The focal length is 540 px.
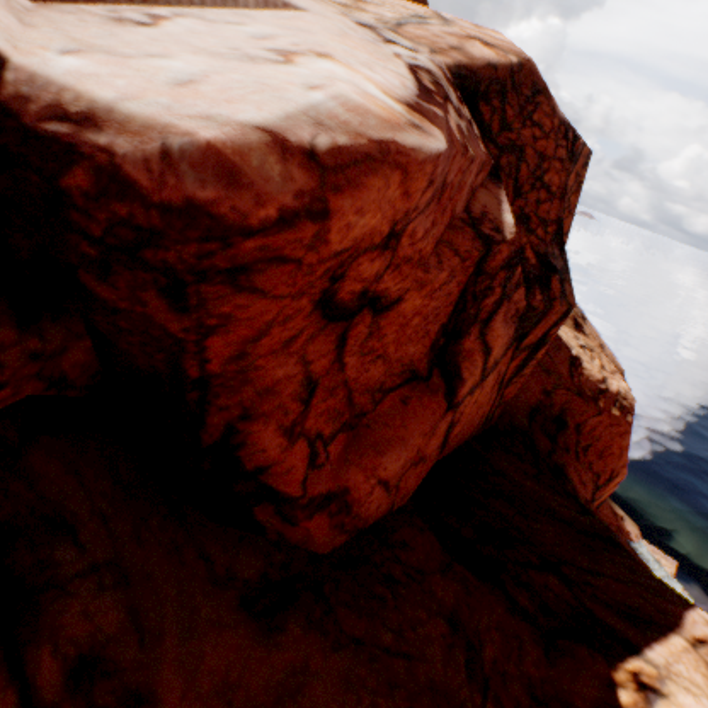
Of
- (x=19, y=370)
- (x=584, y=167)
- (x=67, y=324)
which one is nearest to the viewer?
(x=19, y=370)

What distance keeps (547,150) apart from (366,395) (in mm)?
6653

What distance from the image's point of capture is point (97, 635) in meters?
5.29

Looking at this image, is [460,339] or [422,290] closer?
[422,290]

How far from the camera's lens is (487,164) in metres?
8.97

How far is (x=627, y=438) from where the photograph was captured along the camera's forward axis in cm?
1784

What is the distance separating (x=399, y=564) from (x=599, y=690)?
9.82 feet

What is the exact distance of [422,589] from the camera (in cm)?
814

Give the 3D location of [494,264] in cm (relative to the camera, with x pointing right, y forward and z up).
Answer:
(229, 882, 151)

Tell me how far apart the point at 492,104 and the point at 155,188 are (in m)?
7.89

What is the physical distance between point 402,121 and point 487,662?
6887 mm

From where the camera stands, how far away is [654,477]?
51.0m

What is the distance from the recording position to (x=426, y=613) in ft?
25.8

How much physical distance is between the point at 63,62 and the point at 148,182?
196 centimetres

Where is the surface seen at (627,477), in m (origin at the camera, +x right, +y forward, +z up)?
(23.62, 49.26, -10.29)

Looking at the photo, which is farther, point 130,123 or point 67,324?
point 67,324

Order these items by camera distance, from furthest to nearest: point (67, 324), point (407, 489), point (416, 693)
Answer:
point (407, 489) → point (416, 693) → point (67, 324)

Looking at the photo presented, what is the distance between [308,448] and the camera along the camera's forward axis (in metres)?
7.14

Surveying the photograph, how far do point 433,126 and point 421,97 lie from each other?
0.96m

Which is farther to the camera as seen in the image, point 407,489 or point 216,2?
point 407,489

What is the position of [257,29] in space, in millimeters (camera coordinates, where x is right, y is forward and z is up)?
(-1319, 6956, 4458)

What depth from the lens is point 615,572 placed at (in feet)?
32.6

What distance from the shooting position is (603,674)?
26.5 ft
